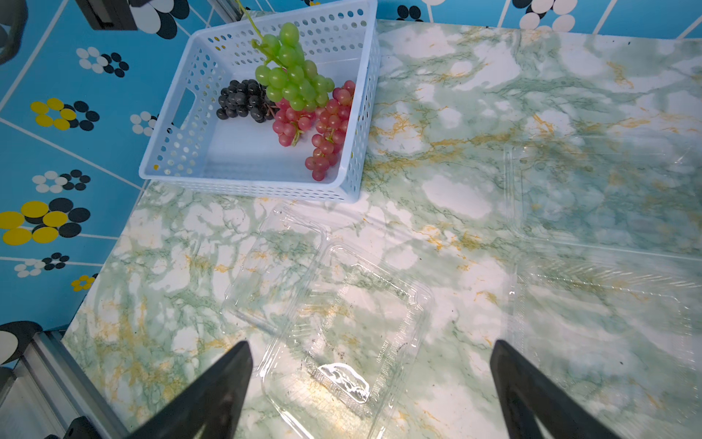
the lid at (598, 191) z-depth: 26 centimeters
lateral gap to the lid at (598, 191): right by 25 centimeters
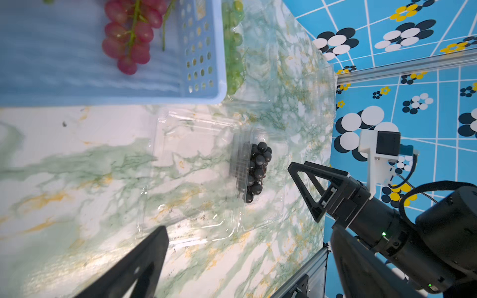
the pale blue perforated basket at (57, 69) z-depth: 16 centimeters
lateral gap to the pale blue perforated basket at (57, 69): left by 18 centimeters
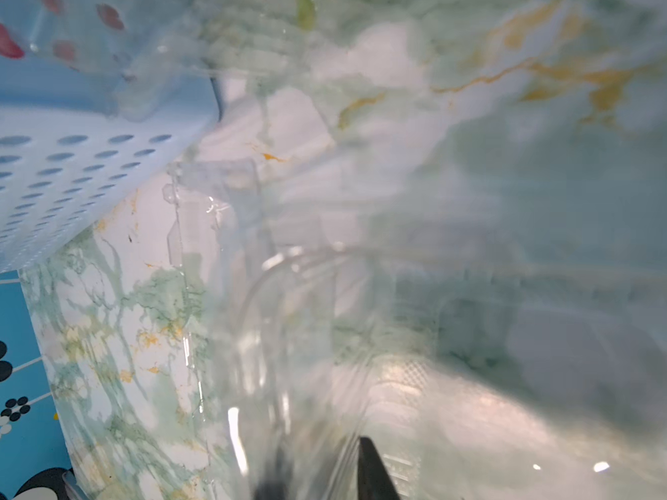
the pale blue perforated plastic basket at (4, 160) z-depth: 11 centimeters
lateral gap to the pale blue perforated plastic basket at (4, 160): left by 10 centimeters
